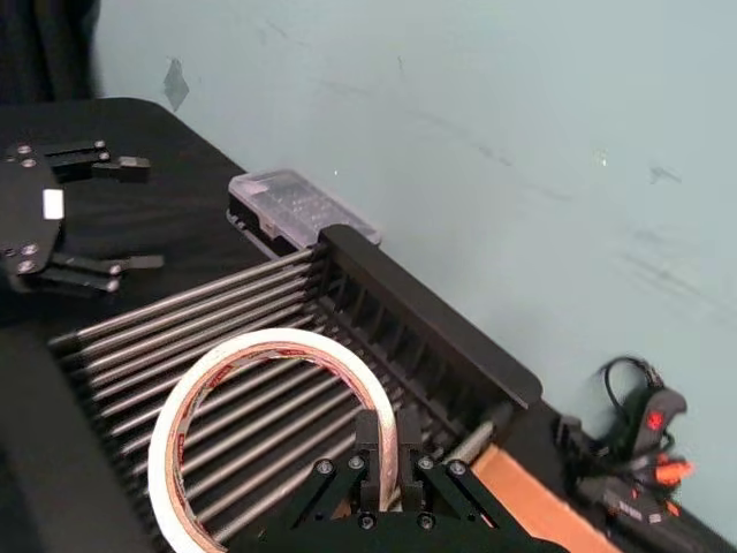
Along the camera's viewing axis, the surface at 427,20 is 37.6 cm out.
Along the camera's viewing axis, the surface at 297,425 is 32.3 cm out.
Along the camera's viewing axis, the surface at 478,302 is 43.2 cm out.
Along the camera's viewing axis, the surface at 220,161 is 62.4 cm out.
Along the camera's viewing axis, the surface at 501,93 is 35.2 cm out.
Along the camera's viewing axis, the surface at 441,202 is 42.4 cm out.
